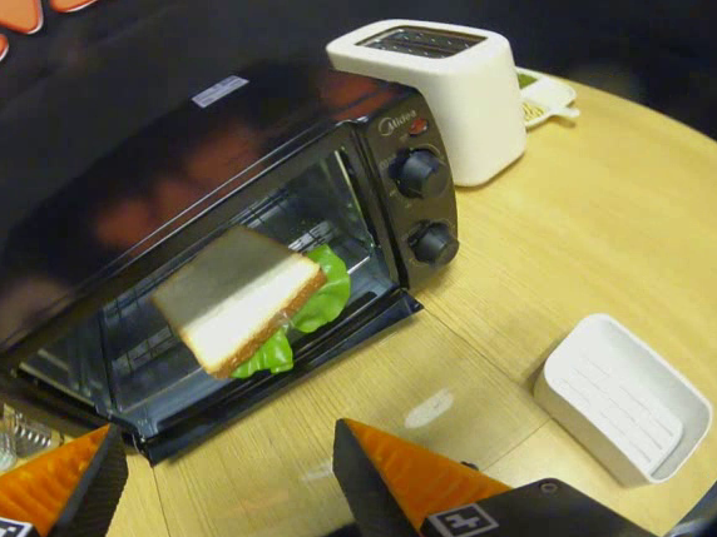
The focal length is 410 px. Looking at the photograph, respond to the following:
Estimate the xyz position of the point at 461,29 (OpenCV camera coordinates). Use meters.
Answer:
(0.143, -0.294, 0.376)

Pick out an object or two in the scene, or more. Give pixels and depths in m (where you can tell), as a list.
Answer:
- white ribbed tray (621, 398)
- black toaster oven (283, 185)
- white toaster (441, 92): 0.336 m
- wooden table (609, 223)

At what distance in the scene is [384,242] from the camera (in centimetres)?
28.4

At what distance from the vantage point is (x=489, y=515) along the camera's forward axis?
0.259 ft

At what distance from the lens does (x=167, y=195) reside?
0.698ft

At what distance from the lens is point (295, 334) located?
0.29 meters

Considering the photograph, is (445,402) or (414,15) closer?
(445,402)

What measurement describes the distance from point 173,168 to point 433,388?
25.7 cm

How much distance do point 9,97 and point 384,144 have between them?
530 millimetres

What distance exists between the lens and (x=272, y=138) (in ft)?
0.74

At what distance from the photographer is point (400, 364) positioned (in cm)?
31.6

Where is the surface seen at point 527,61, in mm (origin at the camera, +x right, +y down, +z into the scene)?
(501, -589, 886)

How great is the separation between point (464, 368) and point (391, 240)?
0.409ft

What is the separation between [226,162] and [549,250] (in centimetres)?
30.3

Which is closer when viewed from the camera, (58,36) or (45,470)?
(45,470)

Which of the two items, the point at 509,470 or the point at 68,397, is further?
the point at 509,470

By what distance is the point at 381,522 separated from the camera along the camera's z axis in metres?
0.10

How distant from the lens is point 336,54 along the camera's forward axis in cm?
42.2
